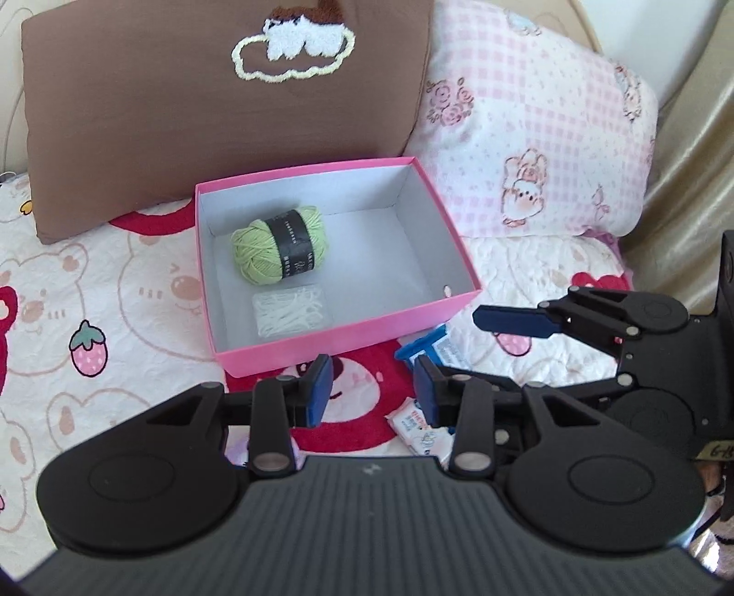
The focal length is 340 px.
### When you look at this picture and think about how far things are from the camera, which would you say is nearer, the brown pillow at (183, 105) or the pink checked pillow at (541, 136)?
brown pillow

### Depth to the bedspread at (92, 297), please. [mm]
350

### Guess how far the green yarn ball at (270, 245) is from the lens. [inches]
14.6

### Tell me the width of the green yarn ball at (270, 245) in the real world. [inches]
2.8

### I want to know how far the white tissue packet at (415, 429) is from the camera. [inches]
14.1

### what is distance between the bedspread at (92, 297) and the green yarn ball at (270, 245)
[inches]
10.7

